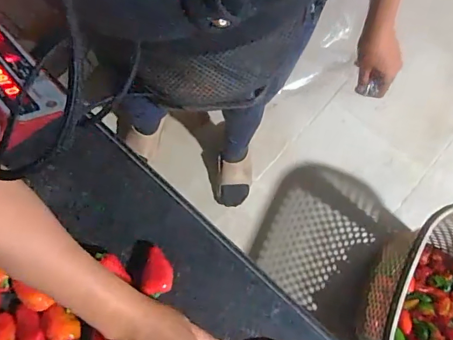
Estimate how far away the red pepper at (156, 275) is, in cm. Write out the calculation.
Endpoints: (161, 249), (148, 296)
True size ≈ 6.4 cm
Apparent size = √((161 − 148)² + (296 − 249)²) = 49 px
Focal length ≈ 400 px
Distance from the camera = focal length × true size / apparent size = 400 × 6.4 / 49 = 52.2 cm
